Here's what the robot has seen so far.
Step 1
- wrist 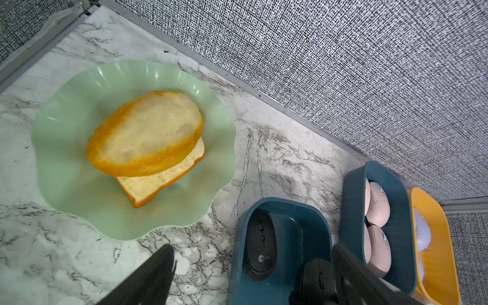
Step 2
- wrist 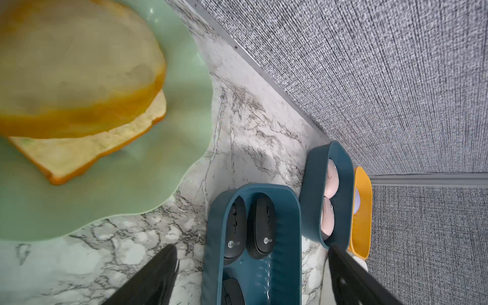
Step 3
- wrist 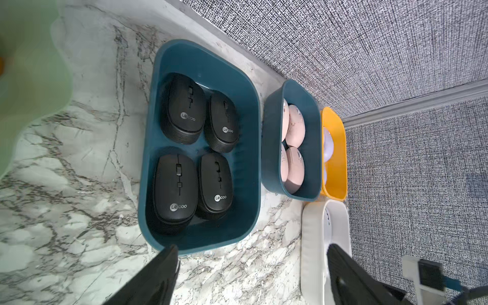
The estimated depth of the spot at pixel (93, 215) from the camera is 18.4 cm.
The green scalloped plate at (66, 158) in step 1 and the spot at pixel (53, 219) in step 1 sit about 7.6 cm from each other.
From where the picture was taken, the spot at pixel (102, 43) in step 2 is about 12.2 cm away.
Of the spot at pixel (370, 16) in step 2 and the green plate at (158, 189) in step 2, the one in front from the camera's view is the green plate at (158, 189) in step 2.
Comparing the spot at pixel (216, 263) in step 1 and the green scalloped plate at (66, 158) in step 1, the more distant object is the spot at pixel (216, 263) in step 1.
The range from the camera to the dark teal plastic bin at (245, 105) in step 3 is 31.9 cm.
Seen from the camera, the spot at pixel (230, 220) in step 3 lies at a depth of 27.1 cm.
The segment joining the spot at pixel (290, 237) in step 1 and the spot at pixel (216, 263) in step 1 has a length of 14.2 cm.
